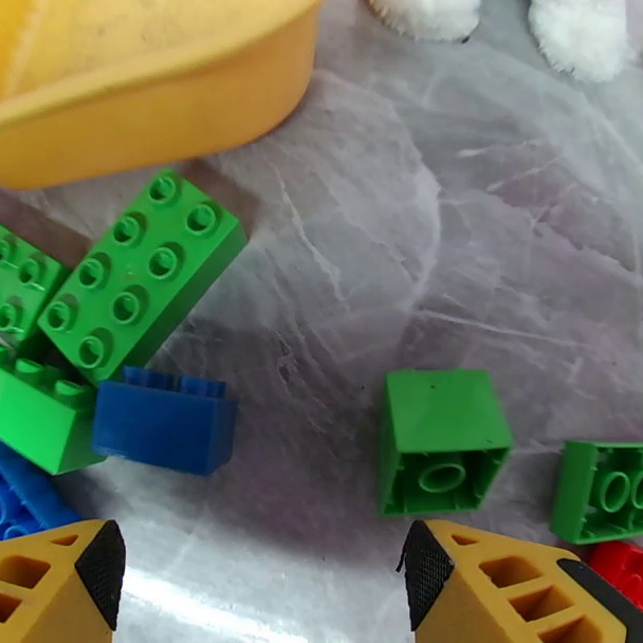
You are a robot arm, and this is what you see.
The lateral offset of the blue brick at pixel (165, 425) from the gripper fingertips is 2.5 cm to the left.
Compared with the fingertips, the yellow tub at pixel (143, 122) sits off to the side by 3.4 cm to the left.
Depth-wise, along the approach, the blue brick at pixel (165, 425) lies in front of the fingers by 2.4 cm.
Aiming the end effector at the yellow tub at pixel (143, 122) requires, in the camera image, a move up.
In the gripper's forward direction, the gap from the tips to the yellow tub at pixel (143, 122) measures 6.7 cm.
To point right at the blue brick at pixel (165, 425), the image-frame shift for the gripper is up.
